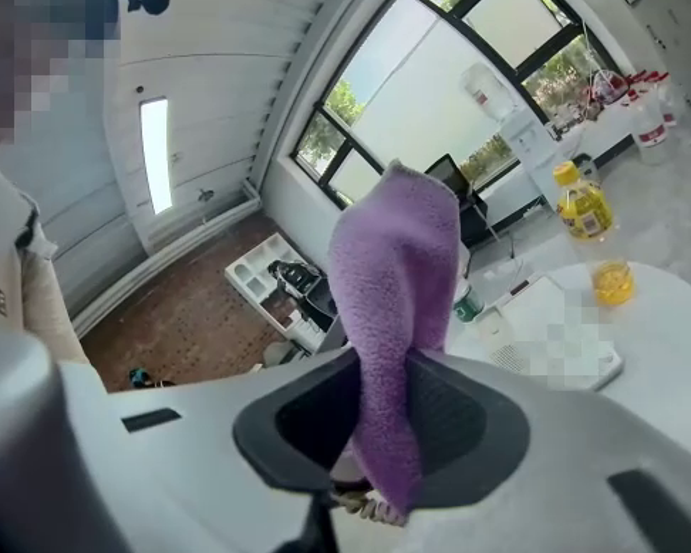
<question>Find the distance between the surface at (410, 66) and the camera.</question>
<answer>roughly 1.53 meters</answer>
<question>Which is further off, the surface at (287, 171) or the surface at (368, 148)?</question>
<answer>the surface at (287, 171)</answer>
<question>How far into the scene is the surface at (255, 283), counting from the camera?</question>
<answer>roughly 3.15 meters</answer>
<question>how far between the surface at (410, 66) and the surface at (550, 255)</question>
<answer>roughly 2.30 meters</answer>
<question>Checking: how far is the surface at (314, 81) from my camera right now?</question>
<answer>roughly 1.90 meters</answer>
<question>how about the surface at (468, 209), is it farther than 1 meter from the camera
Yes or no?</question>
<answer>yes</answer>
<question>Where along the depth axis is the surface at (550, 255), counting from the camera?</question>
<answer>roughly 1.07 meters</answer>
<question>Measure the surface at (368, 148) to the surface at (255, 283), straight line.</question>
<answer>roughly 2.48 meters</answer>
